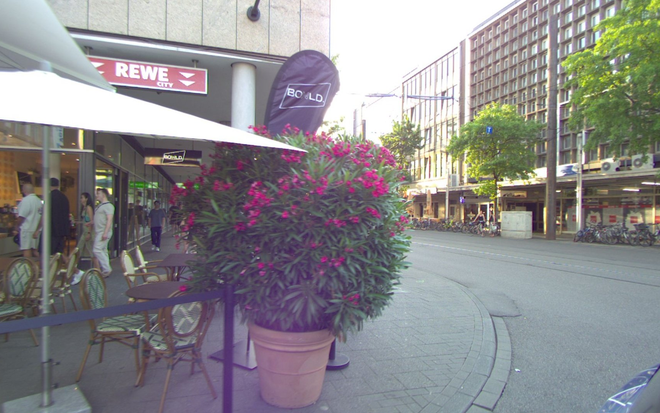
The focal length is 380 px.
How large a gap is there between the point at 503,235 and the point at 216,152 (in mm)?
25513

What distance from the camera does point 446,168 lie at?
3956 cm

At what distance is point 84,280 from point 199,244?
607cm

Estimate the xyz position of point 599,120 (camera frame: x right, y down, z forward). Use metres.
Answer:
(11.52, -3.54, 16.97)

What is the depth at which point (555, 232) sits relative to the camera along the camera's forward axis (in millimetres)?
22545

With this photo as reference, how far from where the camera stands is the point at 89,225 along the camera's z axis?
7492mm

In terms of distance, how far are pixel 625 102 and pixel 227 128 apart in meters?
19.3

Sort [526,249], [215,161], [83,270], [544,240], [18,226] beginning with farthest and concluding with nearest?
[544,240] > [526,249] > [18,226] > [83,270] > [215,161]

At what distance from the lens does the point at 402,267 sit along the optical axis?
34.0 ft

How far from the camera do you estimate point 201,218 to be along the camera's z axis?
242 cm

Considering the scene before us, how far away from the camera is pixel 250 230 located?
2.39m

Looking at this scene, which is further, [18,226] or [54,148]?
[18,226]

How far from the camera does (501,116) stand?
82.8 ft

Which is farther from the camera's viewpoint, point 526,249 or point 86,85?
point 526,249

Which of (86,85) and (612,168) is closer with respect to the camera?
(86,85)

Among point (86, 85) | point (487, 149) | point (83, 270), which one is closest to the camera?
point (86, 85)

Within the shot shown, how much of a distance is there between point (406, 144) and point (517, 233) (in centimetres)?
1887

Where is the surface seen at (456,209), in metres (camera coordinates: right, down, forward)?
(12.57, 0.23, 38.74)

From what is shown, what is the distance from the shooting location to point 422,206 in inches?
1893

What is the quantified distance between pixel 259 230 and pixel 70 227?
6.16 m

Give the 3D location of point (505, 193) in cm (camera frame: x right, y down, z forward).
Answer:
(1312, -90, 2942)

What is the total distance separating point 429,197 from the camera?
3559 centimetres

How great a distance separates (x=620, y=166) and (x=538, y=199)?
1057 centimetres
